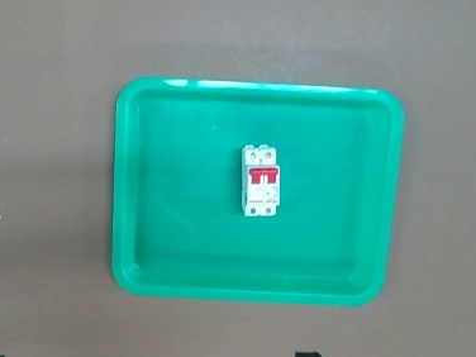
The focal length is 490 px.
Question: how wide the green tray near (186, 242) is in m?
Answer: I'd put it at 0.330m.

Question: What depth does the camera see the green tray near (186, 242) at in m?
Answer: The depth is 0.616m.

